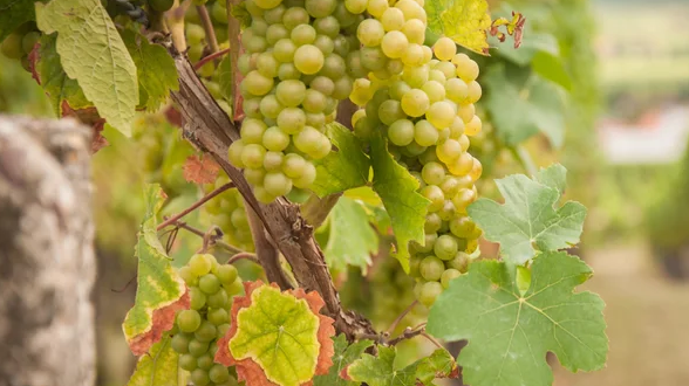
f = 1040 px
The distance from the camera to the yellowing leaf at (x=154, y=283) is 54.1cm.
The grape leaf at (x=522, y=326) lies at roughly 54.3cm from the camera.
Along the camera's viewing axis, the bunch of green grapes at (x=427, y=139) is 53.8cm out.
